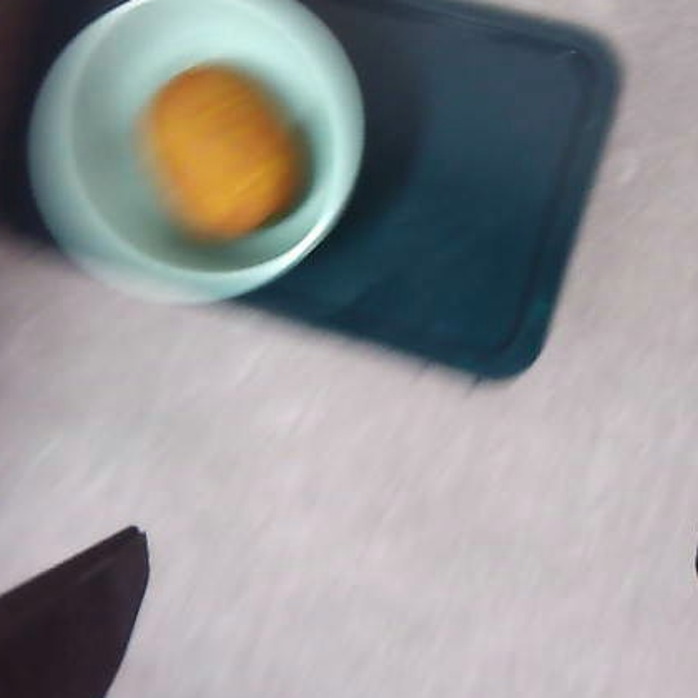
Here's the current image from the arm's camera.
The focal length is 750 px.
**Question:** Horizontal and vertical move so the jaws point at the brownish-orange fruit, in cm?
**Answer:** 8.3 cm left, 4.5 cm up

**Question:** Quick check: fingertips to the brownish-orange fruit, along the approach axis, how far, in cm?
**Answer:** Approx. 21.3 cm

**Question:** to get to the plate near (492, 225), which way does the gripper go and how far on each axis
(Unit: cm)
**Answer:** 3.1 cm right, 1.1 cm up, 23.4 cm forward

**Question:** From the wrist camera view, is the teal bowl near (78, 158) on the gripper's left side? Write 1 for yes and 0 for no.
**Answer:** 1

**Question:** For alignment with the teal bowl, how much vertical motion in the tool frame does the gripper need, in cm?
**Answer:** 4.2 cm up

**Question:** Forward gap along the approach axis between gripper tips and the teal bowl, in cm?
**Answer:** Approx. 21.1 cm

